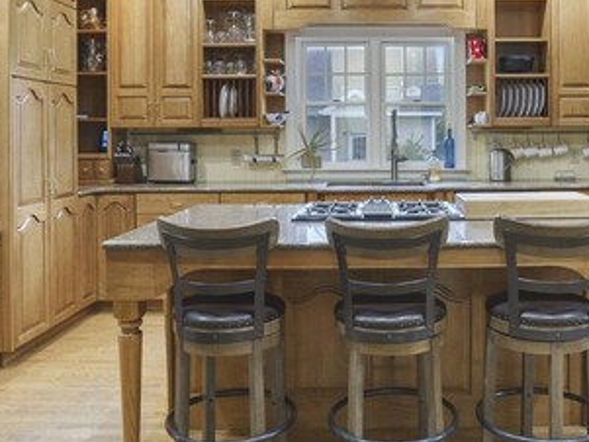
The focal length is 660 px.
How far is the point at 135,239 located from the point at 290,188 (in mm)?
2255

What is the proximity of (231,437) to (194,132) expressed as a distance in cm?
302

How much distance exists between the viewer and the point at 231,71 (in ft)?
16.6

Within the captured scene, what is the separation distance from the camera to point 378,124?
5.22m

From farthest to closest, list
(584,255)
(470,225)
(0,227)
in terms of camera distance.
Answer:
(0,227)
(470,225)
(584,255)

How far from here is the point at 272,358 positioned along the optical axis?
2.68 meters

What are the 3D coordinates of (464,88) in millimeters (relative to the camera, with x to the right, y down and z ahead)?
(1366, -1057, 5048)

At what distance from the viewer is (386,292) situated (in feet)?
7.44

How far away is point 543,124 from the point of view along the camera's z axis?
478 centimetres

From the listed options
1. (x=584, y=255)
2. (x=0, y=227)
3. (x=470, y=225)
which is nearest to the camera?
(x=584, y=255)

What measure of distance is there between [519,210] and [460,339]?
0.59 m

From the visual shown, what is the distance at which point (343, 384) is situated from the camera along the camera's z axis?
281 centimetres

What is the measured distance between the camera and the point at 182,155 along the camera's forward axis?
17.0 ft

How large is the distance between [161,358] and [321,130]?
218 centimetres

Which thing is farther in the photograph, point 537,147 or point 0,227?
point 537,147

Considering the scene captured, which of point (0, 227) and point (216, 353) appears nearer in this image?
point (216, 353)

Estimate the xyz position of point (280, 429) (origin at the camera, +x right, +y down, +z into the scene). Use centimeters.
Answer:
(-4, 72, 242)

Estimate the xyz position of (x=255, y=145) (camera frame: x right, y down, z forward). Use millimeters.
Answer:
(-300, -617, 5329)

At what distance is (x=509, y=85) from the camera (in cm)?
487

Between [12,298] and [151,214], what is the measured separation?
3.90 ft

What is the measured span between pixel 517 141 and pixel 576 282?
122 inches

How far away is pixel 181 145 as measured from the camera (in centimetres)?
522

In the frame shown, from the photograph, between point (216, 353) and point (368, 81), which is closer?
point (216, 353)
